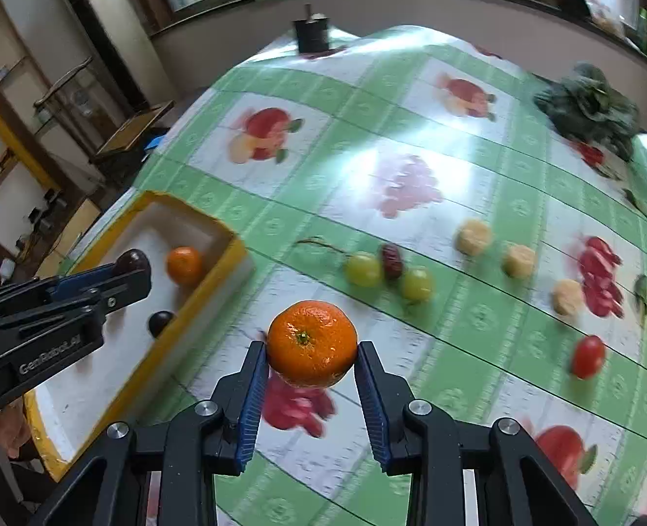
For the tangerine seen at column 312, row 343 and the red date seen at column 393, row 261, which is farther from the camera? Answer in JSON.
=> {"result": "red date"}
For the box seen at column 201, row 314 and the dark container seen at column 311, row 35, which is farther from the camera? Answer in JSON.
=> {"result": "dark container"}
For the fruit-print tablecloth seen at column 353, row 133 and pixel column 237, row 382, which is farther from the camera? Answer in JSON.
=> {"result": "fruit-print tablecloth seen at column 353, row 133"}
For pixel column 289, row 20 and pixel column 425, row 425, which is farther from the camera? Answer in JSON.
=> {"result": "pixel column 289, row 20"}
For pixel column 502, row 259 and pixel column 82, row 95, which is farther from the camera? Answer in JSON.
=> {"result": "pixel column 82, row 95"}
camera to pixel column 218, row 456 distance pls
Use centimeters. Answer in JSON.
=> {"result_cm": 6.0}
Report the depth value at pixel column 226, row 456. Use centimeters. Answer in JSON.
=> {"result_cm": 6.0}
